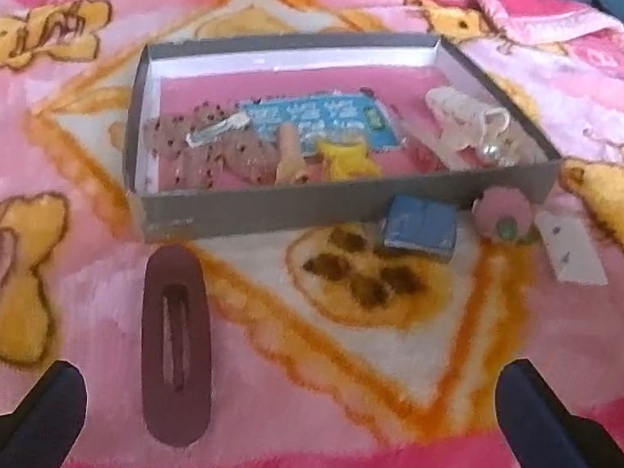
Does a 70 millimeters opening suffice to grasp the small blue box at <422, 227> across its width? Write 1 for yes and 0 for no. Answer: 1
Let me know the depth of the small blue box at <422, 227>. Report lengths in millimeters. Answer: The depth is 295 millimeters.
Estimate the real-world distance between the grey shallow box at <167, 215> and the small blue box at <422, 227>. Report lengths in millimeters. Answer: Best guess: 152 millimeters.
